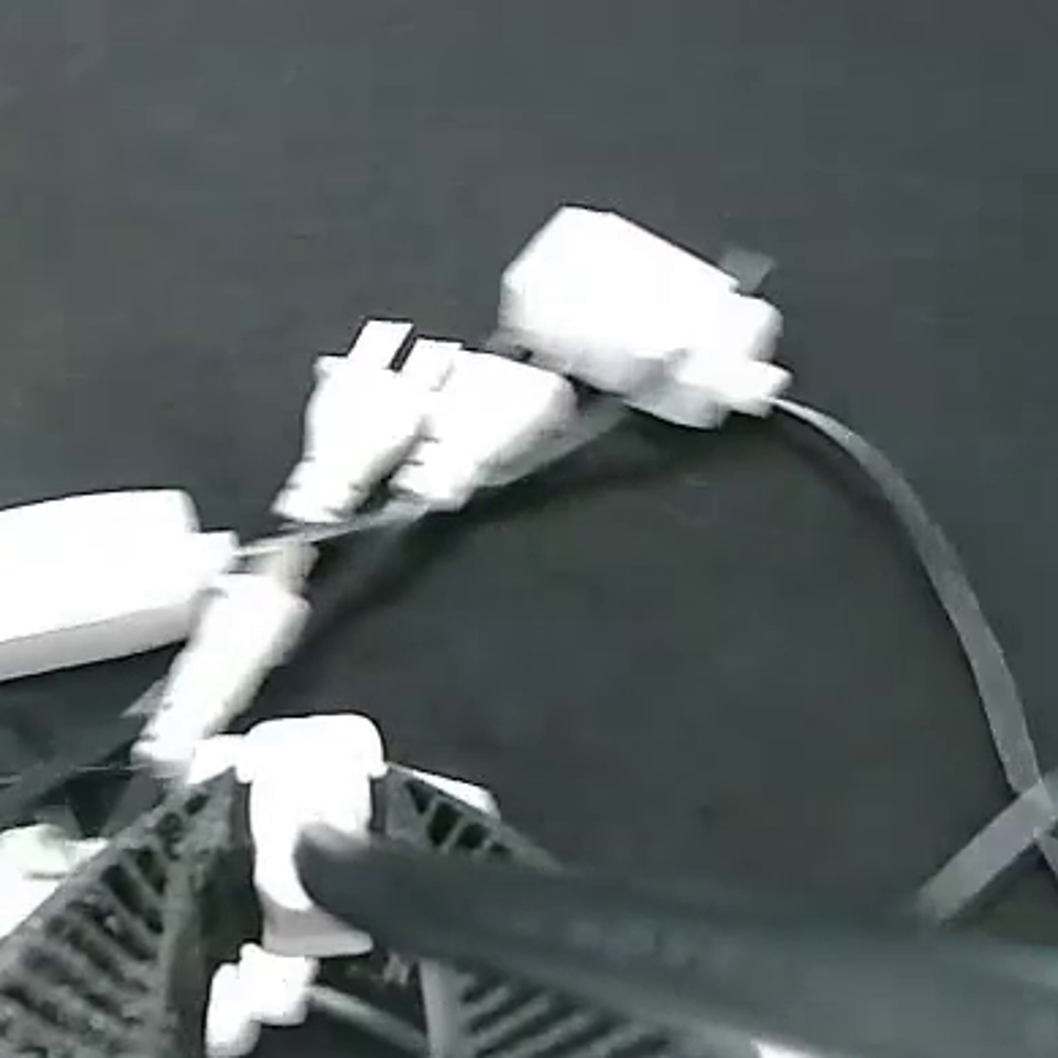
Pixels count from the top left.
Query: The white plug at column 610, row 305, length end to end? Tell me briefly.
Result: Around 2.6 inches long.
Query: How wide is the white plug at column 610, row 305, for grasping purposes? Tell me briefly.
Result: Just about 1.3 inches.
Query: Checking: how far is the white plug at column 610, row 305 from my camera right now? Tell me briefly.
Result: Somewhere near 10.7 inches.
